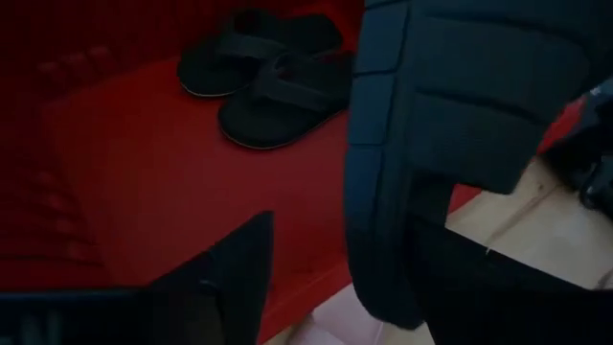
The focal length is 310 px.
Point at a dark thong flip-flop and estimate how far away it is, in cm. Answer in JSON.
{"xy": [297, 95], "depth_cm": 45.8}
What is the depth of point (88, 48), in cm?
41.6
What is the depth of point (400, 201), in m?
0.09
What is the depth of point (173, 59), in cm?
50.3
